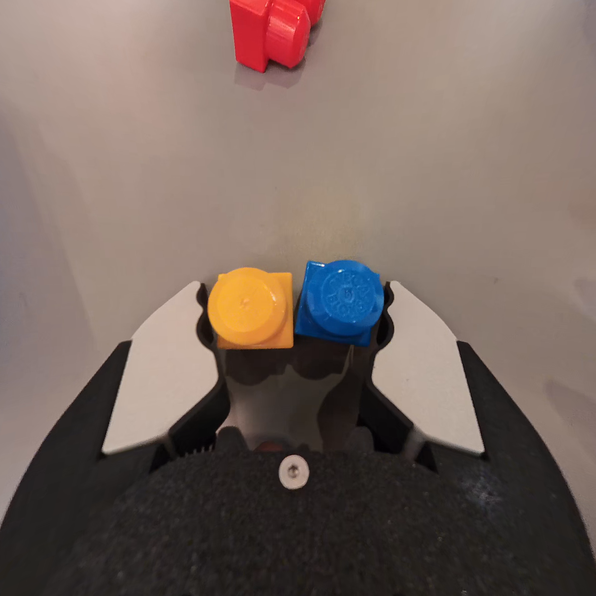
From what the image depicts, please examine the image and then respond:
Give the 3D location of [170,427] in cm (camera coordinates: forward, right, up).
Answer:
(6.0, -3.1, -3.1)

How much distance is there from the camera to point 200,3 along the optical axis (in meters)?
0.169

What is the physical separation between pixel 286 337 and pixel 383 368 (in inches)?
1.54

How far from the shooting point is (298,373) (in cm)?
13.6

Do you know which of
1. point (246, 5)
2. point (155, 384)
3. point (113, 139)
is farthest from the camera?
point (113, 139)

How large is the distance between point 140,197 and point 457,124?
20.0 centimetres

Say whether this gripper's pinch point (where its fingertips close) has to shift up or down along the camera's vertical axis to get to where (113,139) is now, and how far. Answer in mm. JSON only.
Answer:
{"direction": "up", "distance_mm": 89}

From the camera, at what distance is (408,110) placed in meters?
0.158

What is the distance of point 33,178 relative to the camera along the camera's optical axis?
0.150m

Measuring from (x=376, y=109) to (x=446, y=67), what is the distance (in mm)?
56

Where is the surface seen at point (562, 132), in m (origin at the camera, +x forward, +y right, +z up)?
(0.156, 0.165, 0.103)

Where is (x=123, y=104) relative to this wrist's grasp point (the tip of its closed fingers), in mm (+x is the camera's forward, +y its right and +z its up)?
(15, -109, 113)

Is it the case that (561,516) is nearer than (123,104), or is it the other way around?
(561,516)

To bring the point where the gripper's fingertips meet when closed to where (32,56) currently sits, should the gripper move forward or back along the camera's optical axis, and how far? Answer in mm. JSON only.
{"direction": "forward", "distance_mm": 19}

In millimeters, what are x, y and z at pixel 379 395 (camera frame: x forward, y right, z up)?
(68, 22, -27)

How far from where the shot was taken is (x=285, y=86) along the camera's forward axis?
0.160 m

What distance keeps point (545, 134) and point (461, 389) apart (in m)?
0.188

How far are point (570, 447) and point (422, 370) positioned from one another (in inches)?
5.14

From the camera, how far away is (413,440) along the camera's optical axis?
6.1 centimetres

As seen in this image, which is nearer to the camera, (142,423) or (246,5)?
(142,423)

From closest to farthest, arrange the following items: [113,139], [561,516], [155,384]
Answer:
[561,516] → [155,384] → [113,139]

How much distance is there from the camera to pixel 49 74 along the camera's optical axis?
0.160 metres

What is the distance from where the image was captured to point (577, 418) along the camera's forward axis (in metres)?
0.132

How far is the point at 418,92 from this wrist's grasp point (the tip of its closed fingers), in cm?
14.6

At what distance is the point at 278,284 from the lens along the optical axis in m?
0.087

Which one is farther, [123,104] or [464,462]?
[123,104]

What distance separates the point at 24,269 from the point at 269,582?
0.194m
